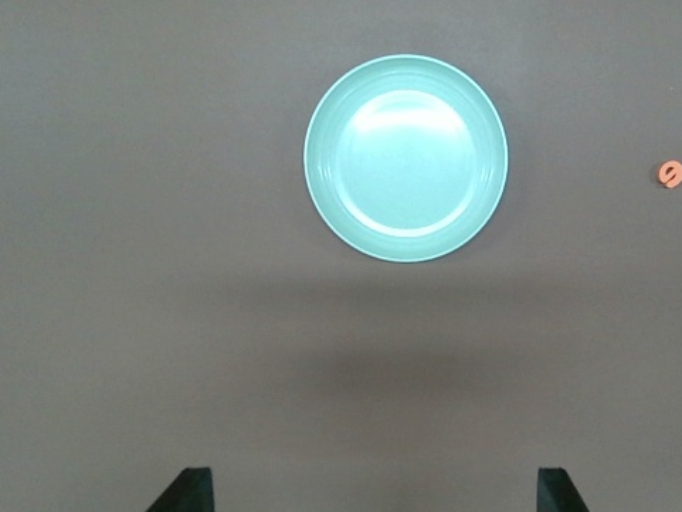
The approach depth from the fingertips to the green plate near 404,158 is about 39.7 cm.
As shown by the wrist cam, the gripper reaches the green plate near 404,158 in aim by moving up.
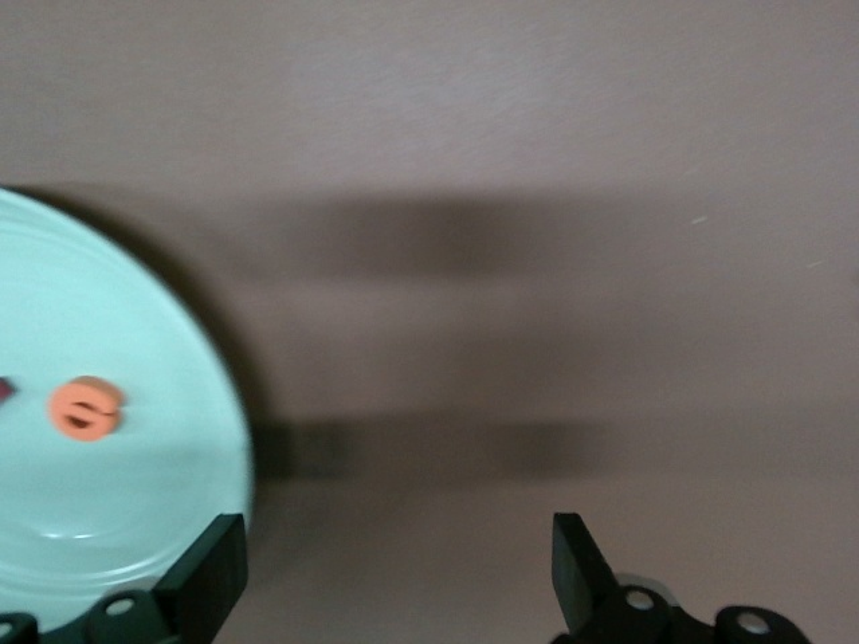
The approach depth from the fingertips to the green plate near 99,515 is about 5.4 cm.
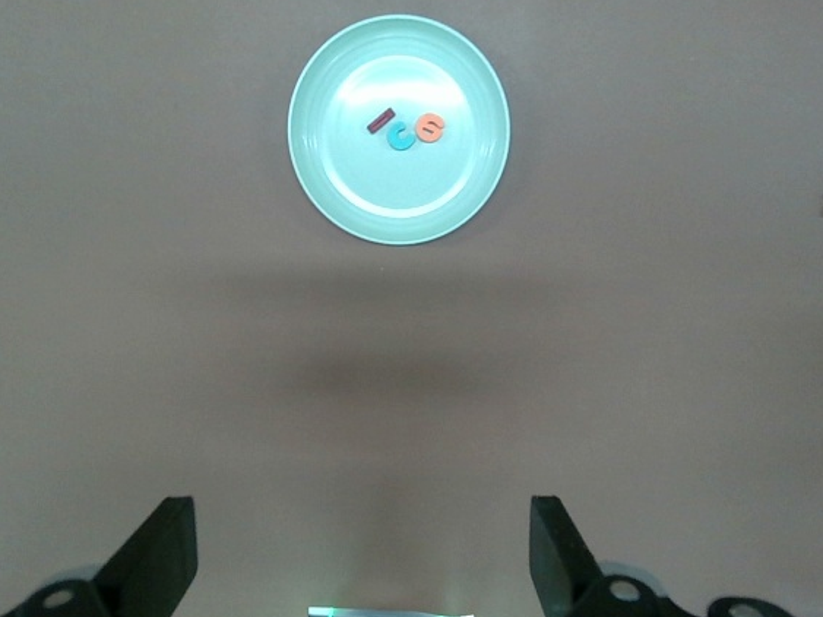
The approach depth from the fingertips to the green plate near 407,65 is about 36.1 cm.
